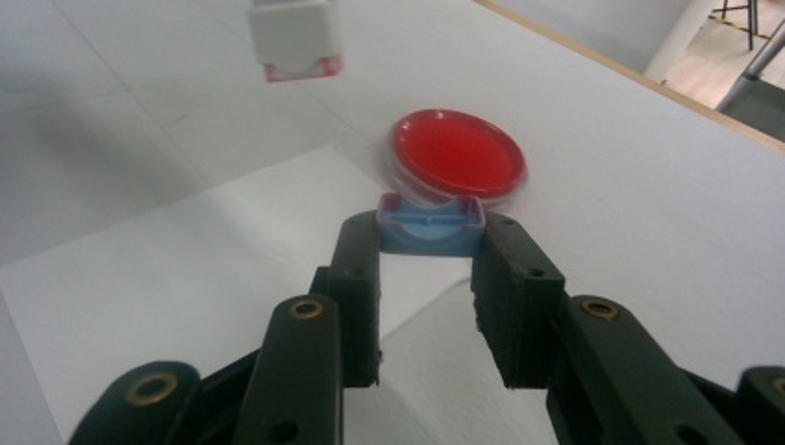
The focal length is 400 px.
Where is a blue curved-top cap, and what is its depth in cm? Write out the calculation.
Position in the image: (439, 230)
Endpoints: (378, 222), (483, 227)
Span in the image = sqrt((483 - 378)^2 + (227 - 222)^2) = 105 px
Real span: about 2.3 cm
Depth = focal length * real span / span in the image = 400 * 2.3 / 105 = 8.8 cm
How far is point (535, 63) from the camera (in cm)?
36.8
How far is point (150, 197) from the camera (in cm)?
17.8
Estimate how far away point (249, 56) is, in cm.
27.9
